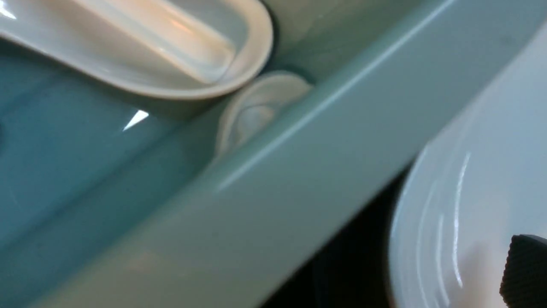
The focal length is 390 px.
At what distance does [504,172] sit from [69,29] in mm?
150

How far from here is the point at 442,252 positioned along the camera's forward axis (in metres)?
0.13

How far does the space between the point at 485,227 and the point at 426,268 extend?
28 mm

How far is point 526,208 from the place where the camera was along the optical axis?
140 millimetres

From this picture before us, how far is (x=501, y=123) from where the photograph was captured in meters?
0.14

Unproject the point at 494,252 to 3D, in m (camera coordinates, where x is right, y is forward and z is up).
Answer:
(0.060, 0.106, -0.025)

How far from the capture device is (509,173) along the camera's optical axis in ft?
0.46

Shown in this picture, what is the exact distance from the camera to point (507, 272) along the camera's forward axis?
10.1 cm

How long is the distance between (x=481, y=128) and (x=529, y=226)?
0.04 metres

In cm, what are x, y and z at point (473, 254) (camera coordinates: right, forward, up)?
(6.8, 13.2, -3.3)

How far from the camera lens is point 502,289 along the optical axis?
0.10 metres

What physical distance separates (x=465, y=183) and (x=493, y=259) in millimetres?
35

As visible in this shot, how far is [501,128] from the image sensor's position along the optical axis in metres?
0.14

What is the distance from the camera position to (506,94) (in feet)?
0.46
